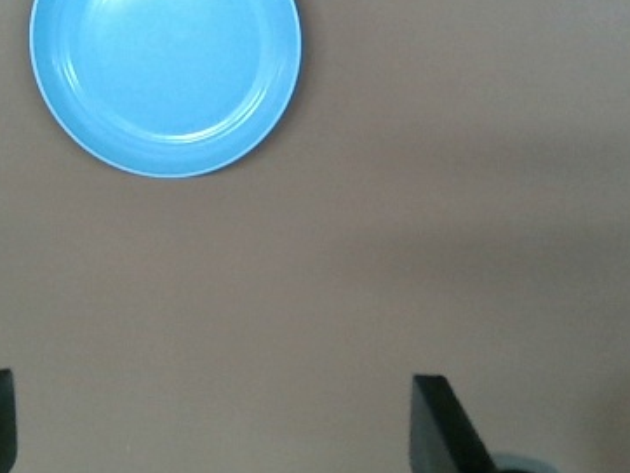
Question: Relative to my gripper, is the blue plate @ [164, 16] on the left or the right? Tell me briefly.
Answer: With the gripper as reference, the blue plate @ [164, 16] sits to the left.

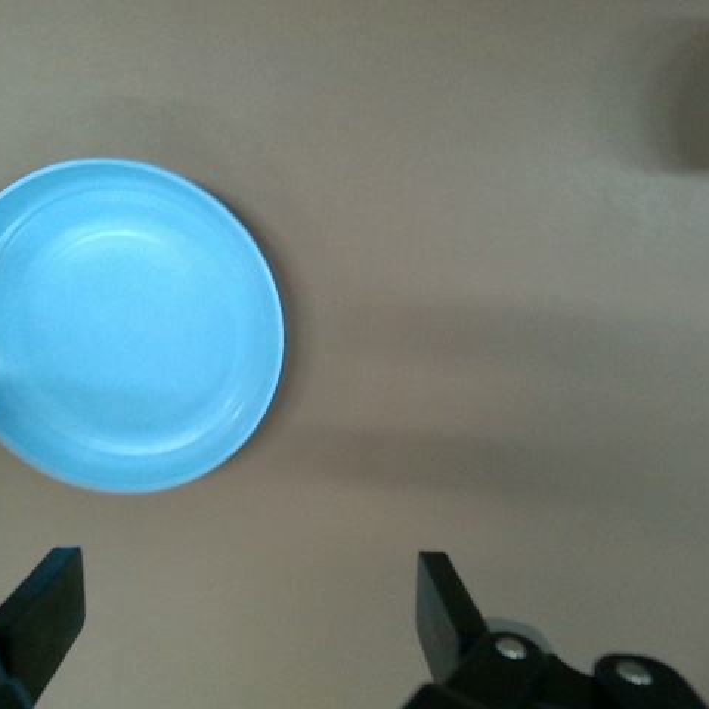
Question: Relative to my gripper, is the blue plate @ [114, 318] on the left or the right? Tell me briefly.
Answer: With the gripper as reference, the blue plate @ [114, 318] sits to the left.

